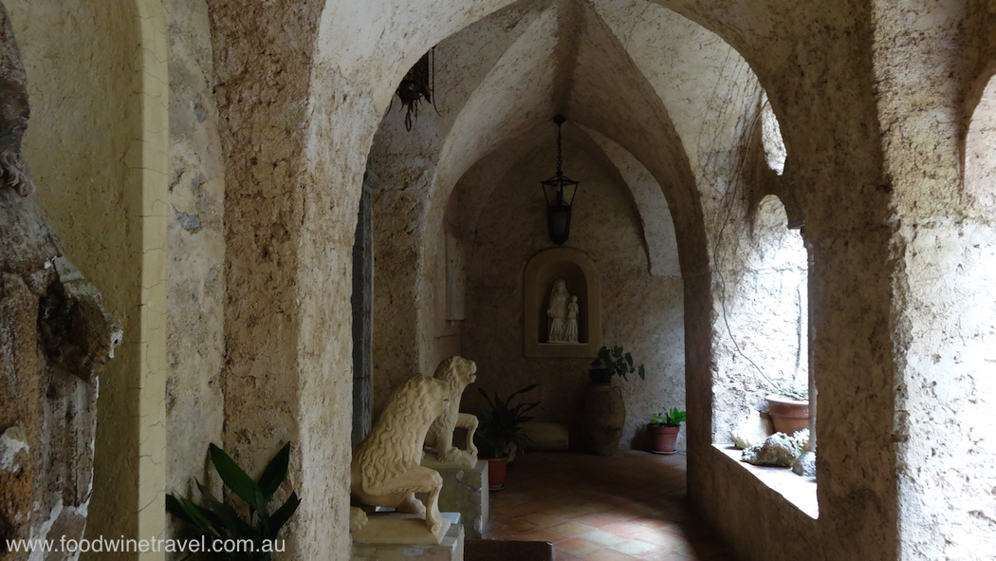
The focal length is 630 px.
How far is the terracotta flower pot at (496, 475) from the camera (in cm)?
574.2
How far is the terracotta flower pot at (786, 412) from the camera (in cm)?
421.5
